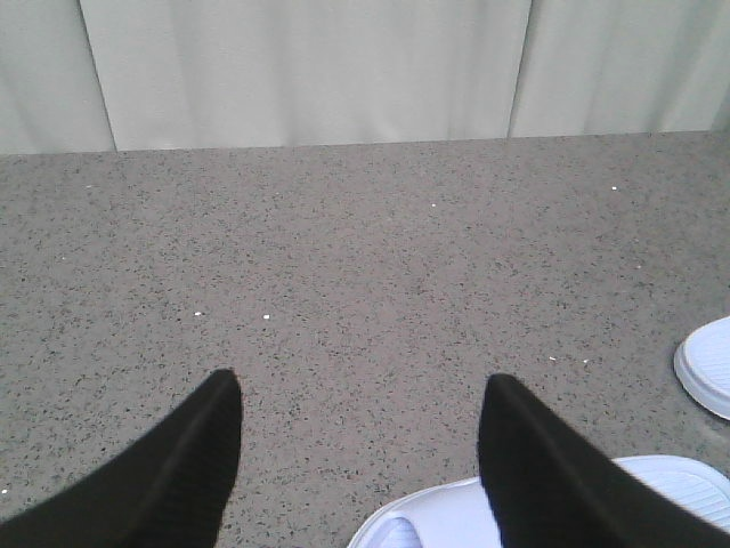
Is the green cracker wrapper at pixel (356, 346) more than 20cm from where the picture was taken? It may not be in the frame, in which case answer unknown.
unknown
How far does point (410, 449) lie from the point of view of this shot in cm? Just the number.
36.6
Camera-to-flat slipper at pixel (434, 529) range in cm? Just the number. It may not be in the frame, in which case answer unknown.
29.1
